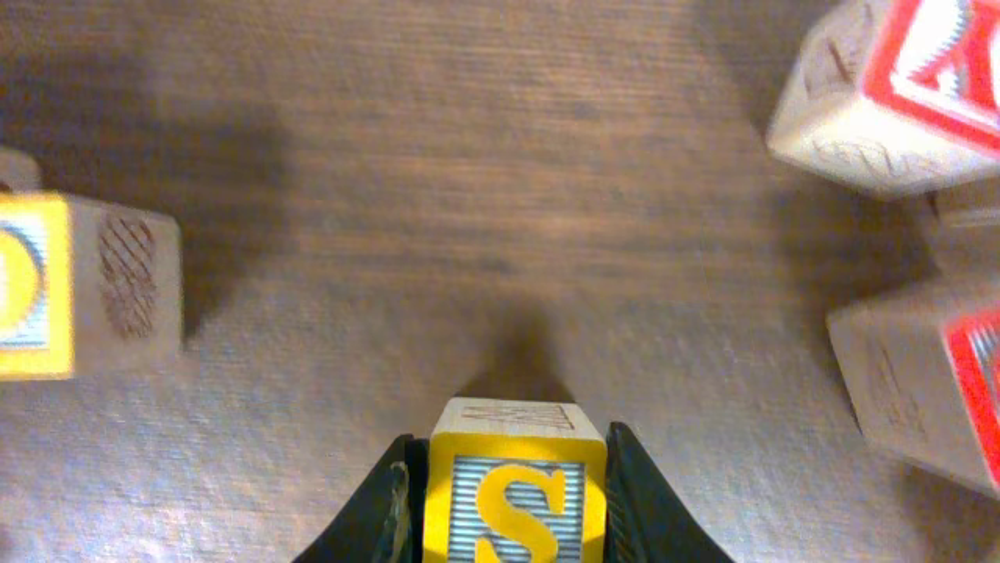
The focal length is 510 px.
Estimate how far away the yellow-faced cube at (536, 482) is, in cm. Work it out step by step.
Real size ≈ 2.6 cm
Edges: (430, 480), (603, 484)
Size in the image = √((603 - 430)² + (484 - 480)²) = 173 px
Depth = focal length · real size / size in the image = 510 · 2.6 / 173 = 7.7 cm
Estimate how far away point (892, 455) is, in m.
0.115
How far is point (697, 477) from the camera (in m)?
0.115
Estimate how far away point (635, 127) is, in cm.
11.7
